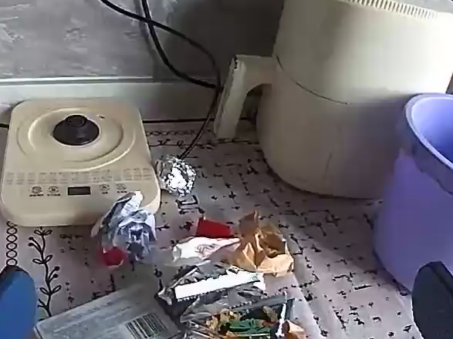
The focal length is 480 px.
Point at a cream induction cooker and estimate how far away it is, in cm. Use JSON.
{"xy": [76, 159], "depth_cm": 52.1}
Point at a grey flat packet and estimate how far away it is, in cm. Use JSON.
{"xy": [107, 321], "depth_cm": 35.9}
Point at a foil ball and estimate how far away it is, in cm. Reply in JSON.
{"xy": [174, 175], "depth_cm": 51.4}
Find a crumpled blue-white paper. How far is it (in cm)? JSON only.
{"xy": [130, 229], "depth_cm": 41.8}
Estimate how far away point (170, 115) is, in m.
0.680
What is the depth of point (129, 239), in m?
0.412
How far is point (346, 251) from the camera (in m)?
0.504
